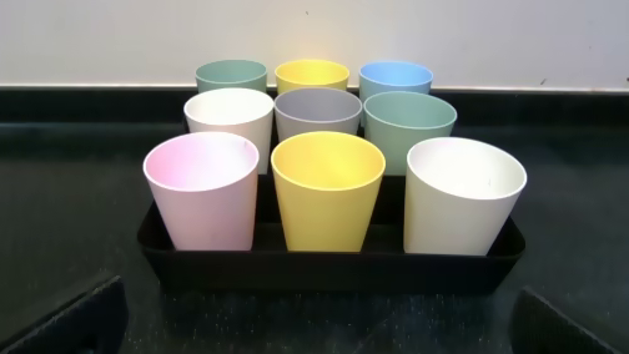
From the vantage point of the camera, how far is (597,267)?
0.316 m

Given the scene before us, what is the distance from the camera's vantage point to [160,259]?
25.7 cm

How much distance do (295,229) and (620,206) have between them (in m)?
0.320

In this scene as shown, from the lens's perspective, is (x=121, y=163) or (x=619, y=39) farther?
(x=619, y=39)

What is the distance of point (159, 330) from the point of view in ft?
0.829

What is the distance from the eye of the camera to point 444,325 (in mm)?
265

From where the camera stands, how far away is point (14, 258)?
0.301 metres

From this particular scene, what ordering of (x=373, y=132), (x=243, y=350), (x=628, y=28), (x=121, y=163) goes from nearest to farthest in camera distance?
(x=243, y=350) < (x=373, y=132) < (x=121, y=163) < (x=628, y=28)

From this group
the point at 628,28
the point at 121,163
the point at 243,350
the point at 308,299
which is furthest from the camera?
the point at 628,28

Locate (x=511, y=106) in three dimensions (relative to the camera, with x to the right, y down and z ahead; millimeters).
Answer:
(234, -84, 492)

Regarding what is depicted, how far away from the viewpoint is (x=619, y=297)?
0.957 feet

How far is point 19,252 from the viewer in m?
0.306

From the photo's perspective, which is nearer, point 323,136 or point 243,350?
point 243,350

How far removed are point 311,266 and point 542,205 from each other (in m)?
0.247

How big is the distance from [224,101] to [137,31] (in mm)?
186

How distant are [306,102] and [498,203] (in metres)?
0.181

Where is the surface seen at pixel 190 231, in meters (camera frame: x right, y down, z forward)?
(-0.080, 0.035, 0.255)

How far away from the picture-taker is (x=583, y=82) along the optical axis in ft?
1.626

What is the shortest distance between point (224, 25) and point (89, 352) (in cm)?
41.1

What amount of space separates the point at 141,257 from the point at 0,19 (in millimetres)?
339

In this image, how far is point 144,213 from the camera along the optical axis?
35.0 centimetres

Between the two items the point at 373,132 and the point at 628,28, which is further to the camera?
the point at 628,28

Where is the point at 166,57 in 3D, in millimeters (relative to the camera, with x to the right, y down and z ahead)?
(-169, -136, 456)
